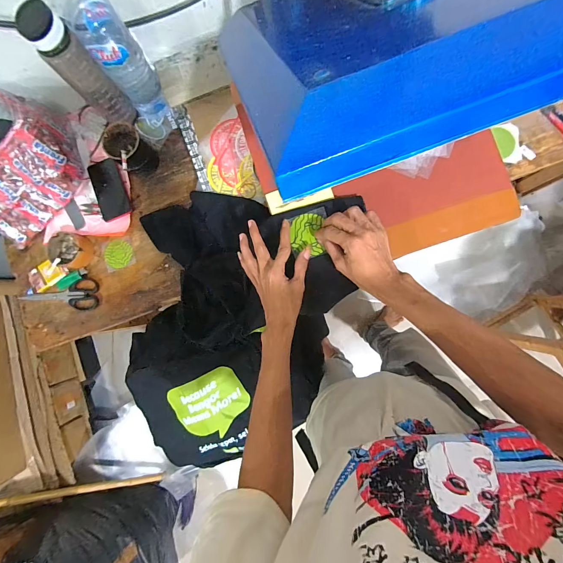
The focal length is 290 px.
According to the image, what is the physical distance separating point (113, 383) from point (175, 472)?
0.475 m

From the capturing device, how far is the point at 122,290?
67.7 cm

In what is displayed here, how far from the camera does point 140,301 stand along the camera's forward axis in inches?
26.36

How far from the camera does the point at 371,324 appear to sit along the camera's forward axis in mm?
1183

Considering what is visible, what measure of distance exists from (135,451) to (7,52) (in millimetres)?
1371

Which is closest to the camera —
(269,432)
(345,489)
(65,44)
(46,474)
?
(345,489)

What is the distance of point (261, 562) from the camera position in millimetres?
275

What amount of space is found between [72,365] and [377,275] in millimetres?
1288

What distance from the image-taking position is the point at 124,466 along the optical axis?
1191mm

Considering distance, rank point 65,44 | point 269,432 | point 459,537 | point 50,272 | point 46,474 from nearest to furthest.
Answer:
1. point 459,537
2. point 269,432
3. point 65,44
4. point 50,272
5. point 46,474

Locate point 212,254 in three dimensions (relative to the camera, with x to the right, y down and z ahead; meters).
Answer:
(-0.152, -0.058, 0.629)

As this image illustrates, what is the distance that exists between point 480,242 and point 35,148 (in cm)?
148.3

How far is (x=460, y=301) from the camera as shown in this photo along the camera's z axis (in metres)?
1.285

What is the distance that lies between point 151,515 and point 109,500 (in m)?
0.200

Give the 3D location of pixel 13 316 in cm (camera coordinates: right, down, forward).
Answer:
(-94.7, 12.3, 99.9)

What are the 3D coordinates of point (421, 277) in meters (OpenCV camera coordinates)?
(0.616, -0.016, 1.284)

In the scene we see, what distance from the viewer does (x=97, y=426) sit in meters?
1.234

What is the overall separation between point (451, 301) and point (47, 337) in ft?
4.728

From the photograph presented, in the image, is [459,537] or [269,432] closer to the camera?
[459,537]

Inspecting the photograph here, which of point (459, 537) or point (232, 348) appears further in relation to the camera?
point (232, 348)

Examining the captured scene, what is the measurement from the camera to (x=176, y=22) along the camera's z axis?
0.598m

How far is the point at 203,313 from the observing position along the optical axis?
642mm

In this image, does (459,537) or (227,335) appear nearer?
(459,537)
